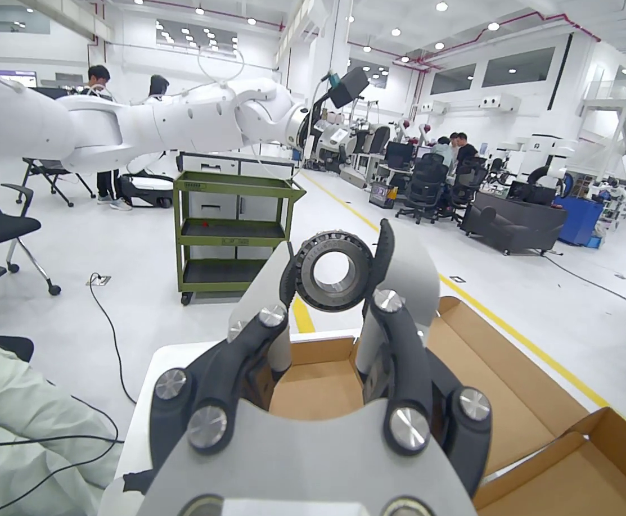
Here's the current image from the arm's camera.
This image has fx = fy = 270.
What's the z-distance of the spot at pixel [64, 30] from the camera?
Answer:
Maybe 5134 millimeters.
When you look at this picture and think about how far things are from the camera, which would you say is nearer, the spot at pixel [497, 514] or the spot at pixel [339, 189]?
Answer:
The spot at pixel [497, 514] is closer to the camera.
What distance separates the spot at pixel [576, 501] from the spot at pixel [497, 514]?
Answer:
Roughly 89 millimeters.
